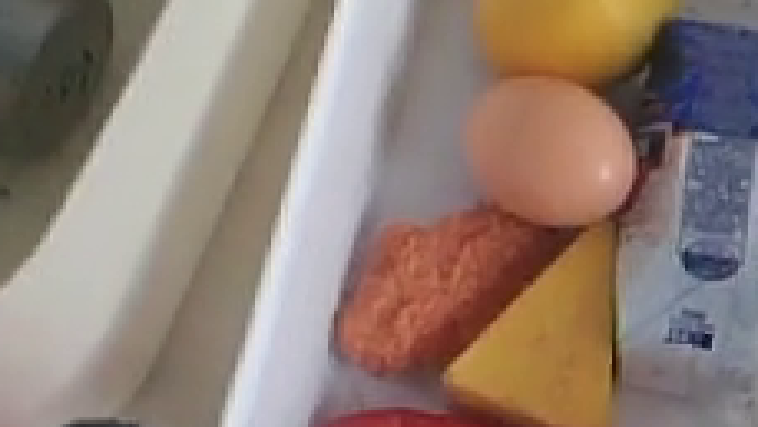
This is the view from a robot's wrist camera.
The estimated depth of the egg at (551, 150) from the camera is 47.0 centimeters.
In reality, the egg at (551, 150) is 5.0 centimeters wide.
